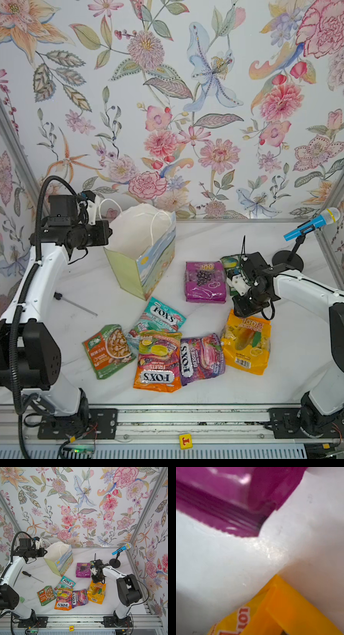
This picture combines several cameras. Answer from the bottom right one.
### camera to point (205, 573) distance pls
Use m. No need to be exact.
0.15 meters.

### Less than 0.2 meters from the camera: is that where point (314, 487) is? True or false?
True.

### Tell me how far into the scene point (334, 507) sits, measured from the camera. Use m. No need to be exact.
0.10 meters.

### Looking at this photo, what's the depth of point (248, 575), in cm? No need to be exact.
14 centimeters.

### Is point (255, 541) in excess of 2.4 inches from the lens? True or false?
True.

